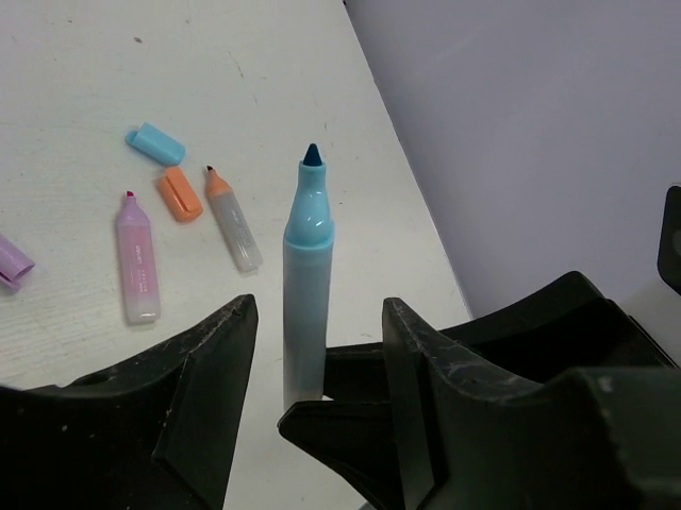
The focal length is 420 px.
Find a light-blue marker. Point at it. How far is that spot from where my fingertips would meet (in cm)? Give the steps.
Where the fingertips would meet: at (317, 306), depth ≈ 14.9 cm
Light-blue marker: at (311, 228), depth ≈ 11.2 cm
Ahead = object depth - fingertip depth = 11.2 - 14.9 = -3.7 cm
Right of the fingertips ≈ 0.0 cm
Down from the fingertips ≈ -2.5 cm
Total distance = sqrt(ahead^2 + right^2 + down^2) = sqrt((-3.7)^2 + 0.0^2 + (-2.5)^2) = 4.5 cm
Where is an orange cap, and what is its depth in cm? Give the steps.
Location: (176, 190)
Edges: (165, 173), (193, 218)
Apparent span = sqrt((193 - 165)^2 + (218 - 173)^2) = 53 px
Physical span ≈ 4.3 cm
Distance = focal length * physical span / apparent span = 420 * 4.3 / 53 = 34.1 cm
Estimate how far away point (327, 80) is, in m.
0.58
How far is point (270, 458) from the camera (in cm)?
34.2
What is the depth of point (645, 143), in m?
0.51
